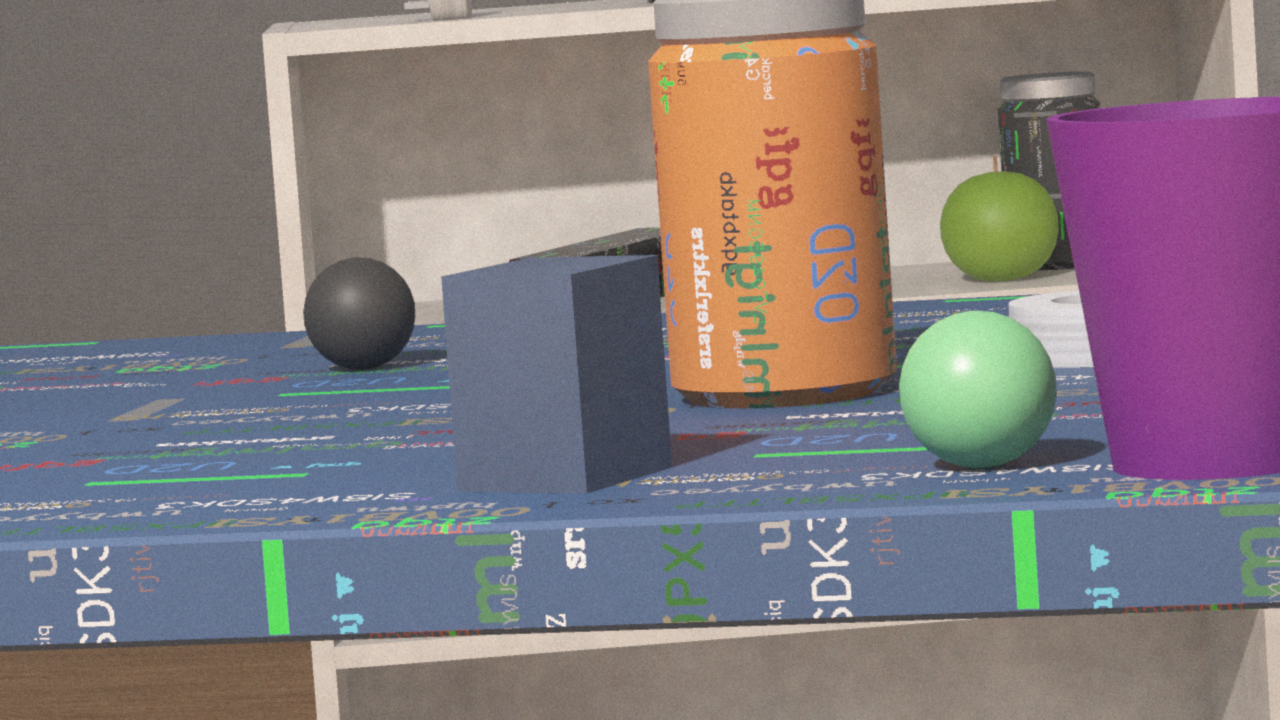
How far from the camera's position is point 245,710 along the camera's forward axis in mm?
4692

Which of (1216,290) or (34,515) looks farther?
(34,515)

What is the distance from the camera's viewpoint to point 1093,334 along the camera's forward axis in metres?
1.154

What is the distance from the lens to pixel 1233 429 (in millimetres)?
1134

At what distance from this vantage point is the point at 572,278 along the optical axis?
1187 millimetres

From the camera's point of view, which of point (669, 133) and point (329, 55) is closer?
point (669, 133)

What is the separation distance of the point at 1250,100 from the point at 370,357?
17.20 inches

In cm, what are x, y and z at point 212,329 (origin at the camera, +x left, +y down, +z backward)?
(55.4, -4.0, -565.1)

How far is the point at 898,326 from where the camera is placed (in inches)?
61.42

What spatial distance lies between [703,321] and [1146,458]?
239mm

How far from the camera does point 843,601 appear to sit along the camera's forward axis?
1132mm

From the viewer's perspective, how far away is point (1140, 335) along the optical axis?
1136 millimetres

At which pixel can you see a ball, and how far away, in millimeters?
(978, 389), 1166 millimeters

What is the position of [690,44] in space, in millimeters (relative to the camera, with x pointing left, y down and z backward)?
(-16, -98, -1348)

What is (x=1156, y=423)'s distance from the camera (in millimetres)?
1140

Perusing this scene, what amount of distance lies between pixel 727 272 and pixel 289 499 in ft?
0.612

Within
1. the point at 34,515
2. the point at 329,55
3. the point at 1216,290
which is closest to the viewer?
the point at 1216,290

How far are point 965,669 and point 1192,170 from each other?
1.865 meters
